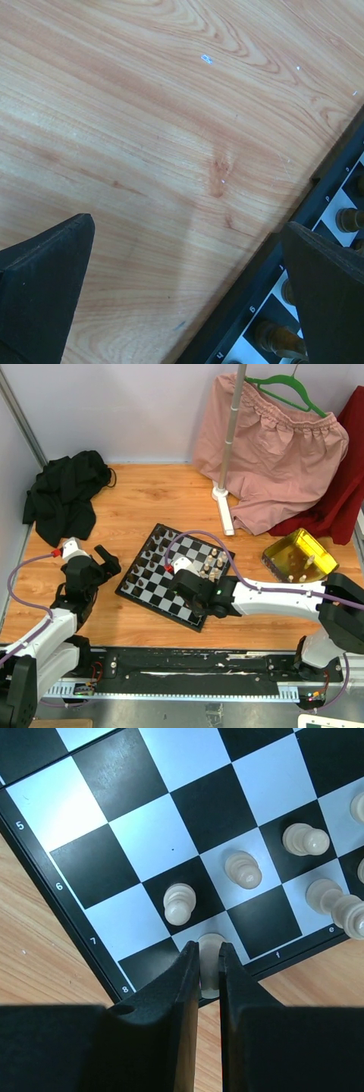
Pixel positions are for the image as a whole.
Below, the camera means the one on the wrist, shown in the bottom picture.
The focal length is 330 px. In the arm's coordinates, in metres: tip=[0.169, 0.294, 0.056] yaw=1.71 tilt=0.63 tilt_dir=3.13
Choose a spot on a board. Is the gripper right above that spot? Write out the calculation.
Board: at (96, 811)
Spot straight below the gripper: (208, 934)
Gap right in the image: about -0.050 m
Gap up in the image: about 0.062 m
Image right, in the arm's axes = (cos(yaw), sin(yaw)) = (cos(1.71), sin(1.71)) = (-0.139, 0.990)
Image up, in the arm's axes = (-sin(yaw), cos(yaw)) = (-0.990, -0.139)
Move = gap right * image right + gap up * image up = -0.050 * (-0.139, 0.990) + 0.062 * (-0.990, -0.139) = (-0.054, -0.058) m
Goal = tip + move = (0.169, 0.294) + (-0.054, -0.058) = (0.115, 0.236) m
Length of the move = sqrt((-0.054)^2 + (-0.058)^2) = 0.079 m
Lined up (within 0.02 m)? 0.079 >= 0.02, so no
